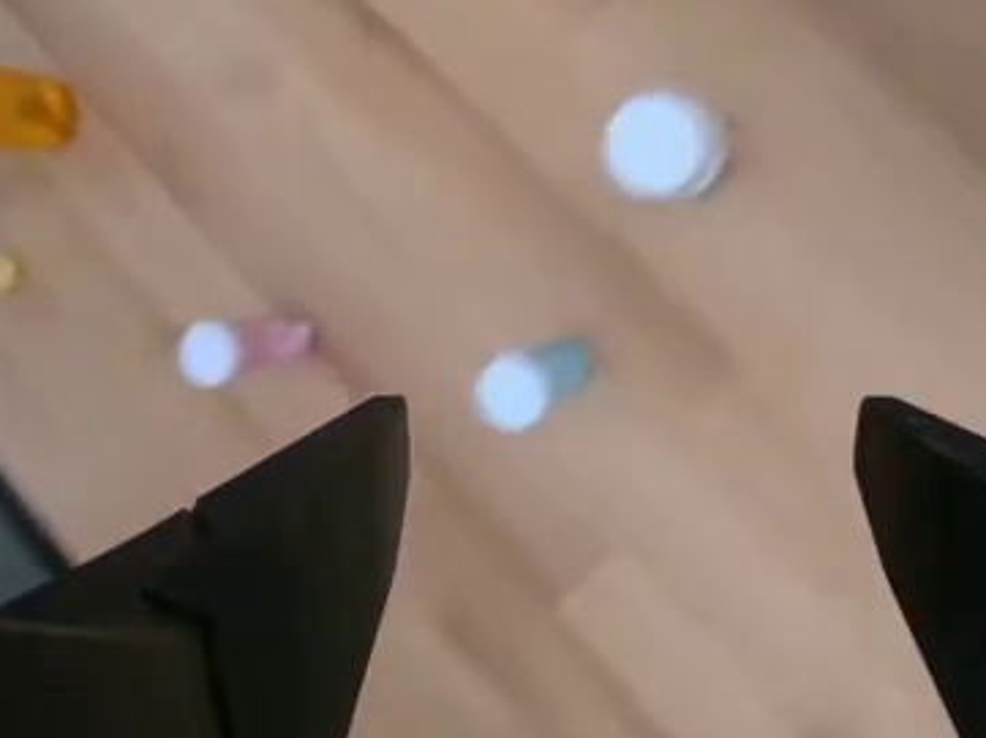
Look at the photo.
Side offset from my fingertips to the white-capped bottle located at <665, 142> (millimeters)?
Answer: 24mm to the right.
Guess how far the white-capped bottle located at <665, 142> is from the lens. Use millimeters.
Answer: Around 281mm.
